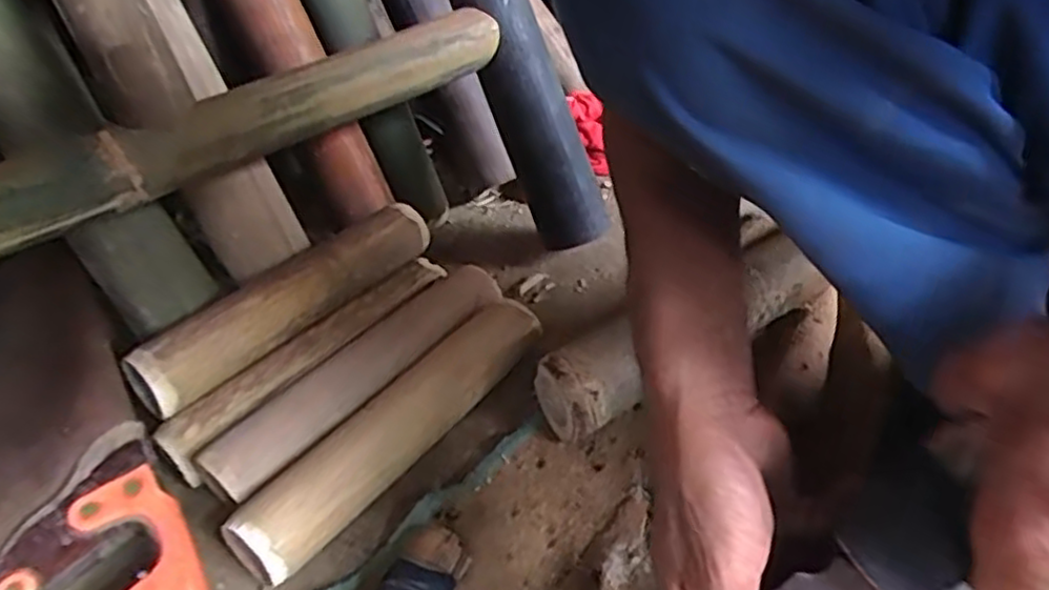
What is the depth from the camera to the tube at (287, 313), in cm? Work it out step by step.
Edge pixels: (135, 392), (419, 214)
Actual size across the view ≈ 29.0 cm
Size in pixels = sqrt((419 - 135)^2 + (392 - 214)^2) = 335 px
Focal length ≈ 730 px
Depth = focal length * actual size / size in pixels = 730 * 29.0 / 335 = 63.2 cm
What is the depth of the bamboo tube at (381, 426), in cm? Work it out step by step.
Edge pixels: (240, 563), (534, 314)
Actual size across the view ≈ 29.7 cm
Size in pixels = sqrt((534 - 240)^2 + (563 - 314)^2) = 385 px
Depth = focal length * actual size / size in pixels = 730 * 29.7 / 385 = 56.3 cm
